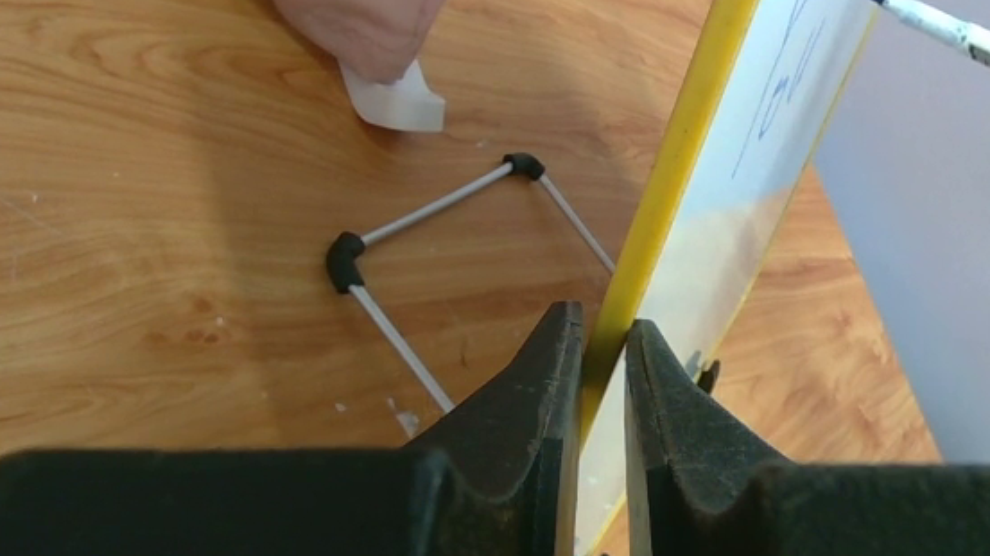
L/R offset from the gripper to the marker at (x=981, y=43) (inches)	right 5
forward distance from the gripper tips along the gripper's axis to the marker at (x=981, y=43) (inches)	5
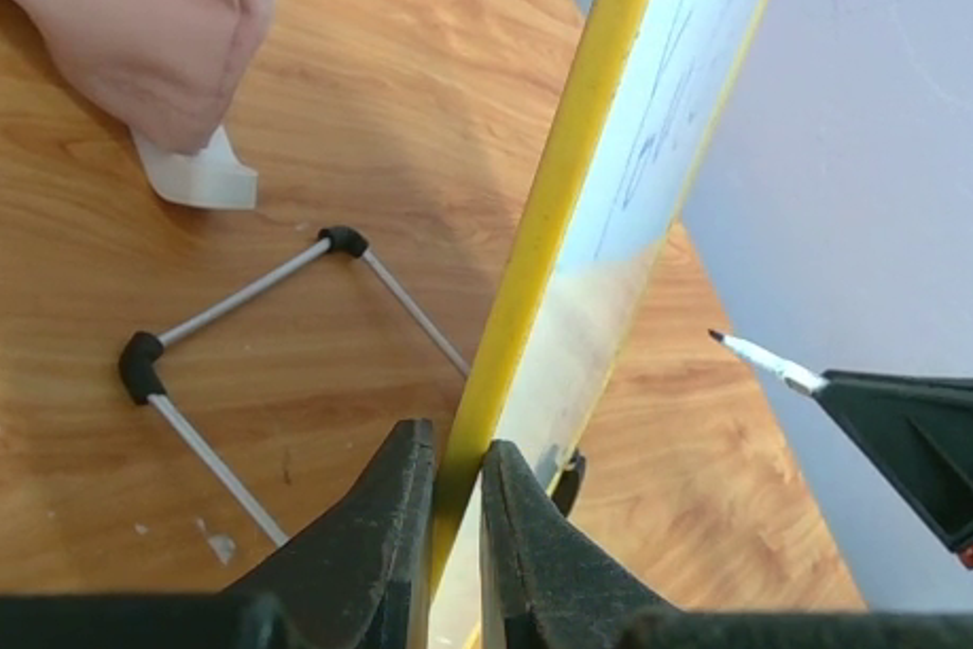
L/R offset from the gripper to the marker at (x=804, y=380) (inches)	right 6
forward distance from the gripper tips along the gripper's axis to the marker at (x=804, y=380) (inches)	6
